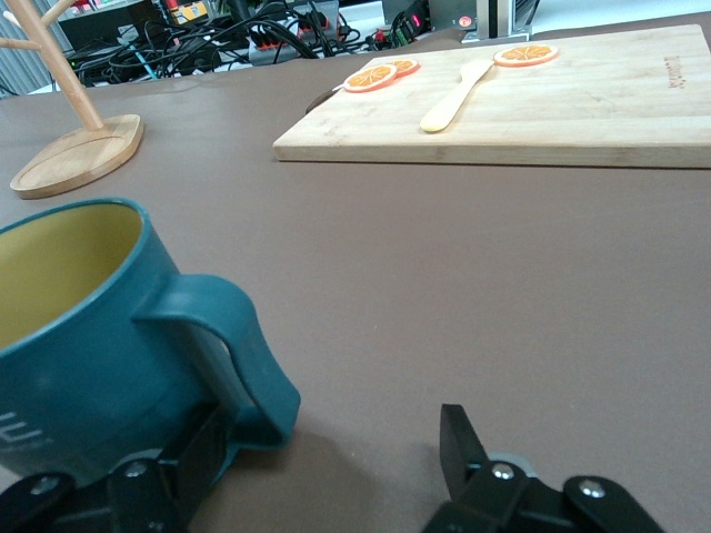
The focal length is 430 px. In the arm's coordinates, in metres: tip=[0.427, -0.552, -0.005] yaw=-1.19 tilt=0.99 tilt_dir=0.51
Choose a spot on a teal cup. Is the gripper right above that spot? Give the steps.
Teal cup: pixel (119, 343)
Going straight down, the gripper lands at: (336, 443)
Error right in the image ≈ -0.040 m
Error up in the image ≈ -0.010 m (measured in the arm's xy plane; from this camera angle, the point appears above the landing spot)
Image right, in the arm's axes = (cos(yaw), sin(yaw)) = (cos(-1.19), sin(-1.19)) = (0.372, -0.928)
Image up, in the arm's axes = (-sin(yaw), cos(yaw)) = (0.928, 0.372)
Move = error right × image right + error up × image up = -0.040 × (0.372, -0.928) + (-0.010) × (0.928, 0.372) = (-0.024, 0.033) m
New position = tip + move = (0.427, -0.552) + (-0.024, 0.033) = (0.403, -0.519) m
Length of the move = √((-0.024)² + 0.033²) = 0.041 m
Lined up (within 0.02 m)? 0.041 ≥ 0.02, so no
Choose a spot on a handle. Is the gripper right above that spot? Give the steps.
Handle: pixel (203, 300)
Going straight down, the gripper lands at: (336, 443)
Error right in the image ≈ -0.017 m
Error up in the image ≈ 0.000 m
Image right, in the arm's axes = (cos(yaw), sin(yaw)) = (cos(-1.19), sin(-1.19)) = (0.372, -0.928)
Image up, in the arm's axes = (-sin(yaw), cos(yaw)) = (0.928, 0.372)
Move = error right × image right + error up × image up = -0.017 × (0.372, -0.928) + 0.000 × (0.928, 0.372) = (-0.006, 0.016) m
New position = tip + move = (0.427, -0.552) + (-0.006, 0.016) = (0.421, -0.536) m
Length of the move = √((-0.006)² + 0.016²) = 0.017 m
Lined up (within 0.02 m)? 0.017 < 0.02, so yes
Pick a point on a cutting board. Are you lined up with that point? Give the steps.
Cutting board: pixel (623, 99)
Going straight down, the gripper lands at: (336, 443)
Error right in the image ≈ 0.210 m
Error up in the image ≈ 0.228 m
Image right, in the arm's axes = (cos(yaw), sin(yaw)) = (cos(-1.19), sin(-1.19)) = (0.372, -0.928)
Image up, in the arm's axes = (-sin(yaw), cos(yaw)) = (0.928, 0.372)
Move = error right × image right + error up × image up = 0.210 × (0.372, -0.928) + 0.228 × (0.928, 0.372) = (0.290, -0.110) m
New position = tip + move = (0.427, -0.552) + (0.290, -0.110) = (0.717, -0.662) m
Length of the move = √(0.290² + (-0.110)²) = 0.310 m
Lined up (within 0.02 m)? 0.310 ≥ 0.02, so no
